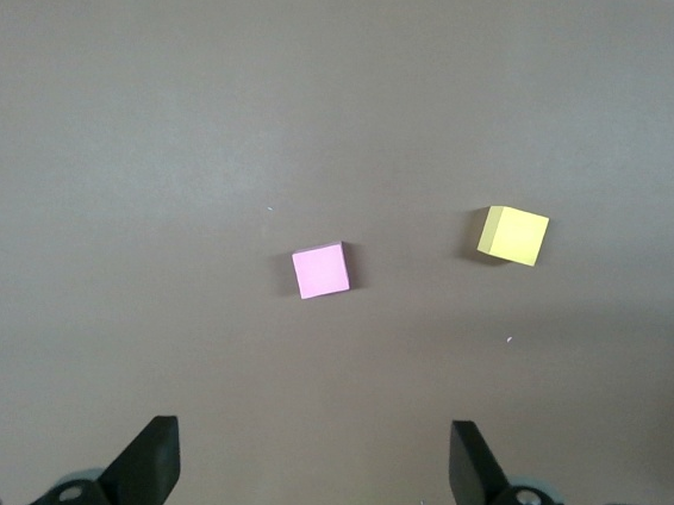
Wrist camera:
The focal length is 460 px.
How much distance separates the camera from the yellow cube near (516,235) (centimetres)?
57.5
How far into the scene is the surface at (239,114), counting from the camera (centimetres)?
62.8
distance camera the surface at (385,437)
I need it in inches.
26.3
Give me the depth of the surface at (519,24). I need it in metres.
0.609
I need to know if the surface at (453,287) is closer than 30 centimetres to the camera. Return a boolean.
false
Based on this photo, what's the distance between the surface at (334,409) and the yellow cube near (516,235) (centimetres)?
35.2
